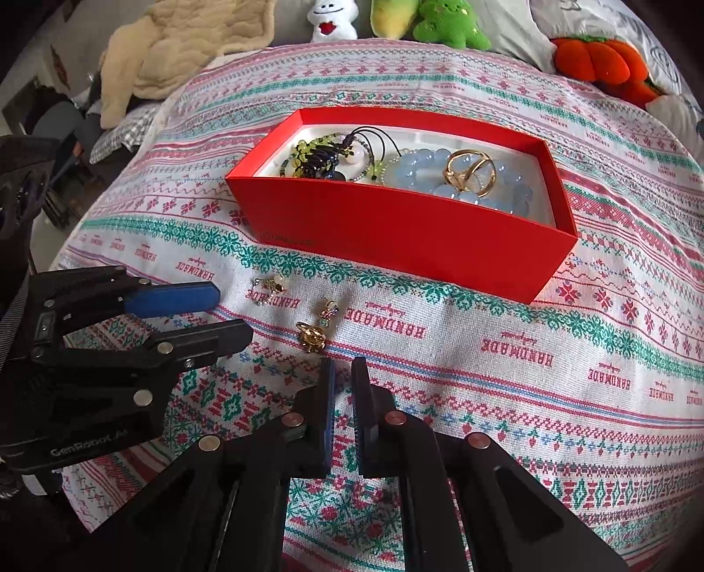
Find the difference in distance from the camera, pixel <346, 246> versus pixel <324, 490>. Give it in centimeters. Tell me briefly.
Around 5.2 cm deeper.
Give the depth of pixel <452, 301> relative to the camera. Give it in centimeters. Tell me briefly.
Approximately 13.3 cm.
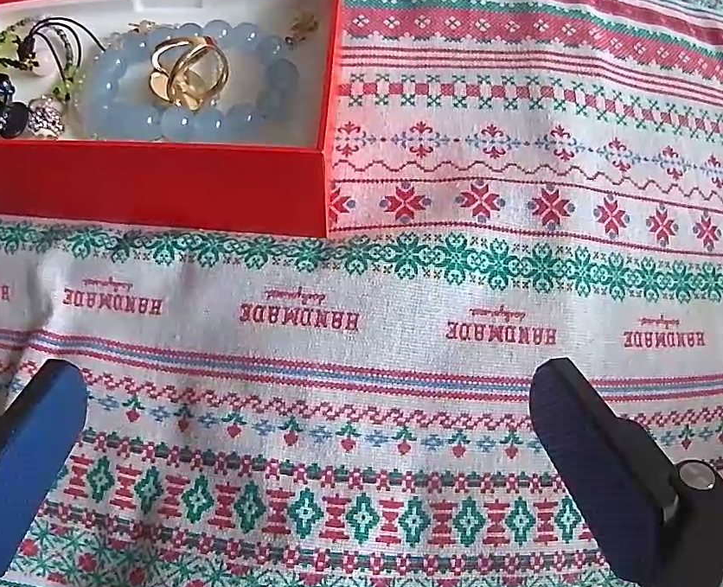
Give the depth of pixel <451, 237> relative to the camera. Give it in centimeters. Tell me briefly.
Approximately 19.0 cm.
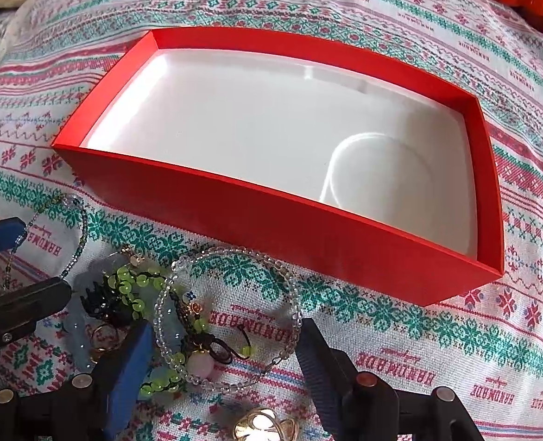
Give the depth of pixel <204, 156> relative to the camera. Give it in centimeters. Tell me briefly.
Approximately 11.5 cm.
